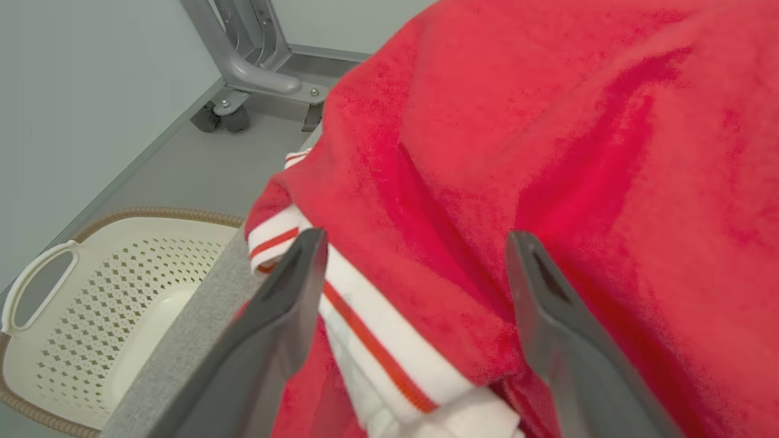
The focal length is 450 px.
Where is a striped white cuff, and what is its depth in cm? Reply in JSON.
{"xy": [403, 379], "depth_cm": 10.2}
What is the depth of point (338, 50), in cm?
84.7
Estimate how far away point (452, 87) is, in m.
0.153
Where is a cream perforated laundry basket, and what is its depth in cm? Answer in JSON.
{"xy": [93, 315], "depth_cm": 53.7}
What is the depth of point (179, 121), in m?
0.746
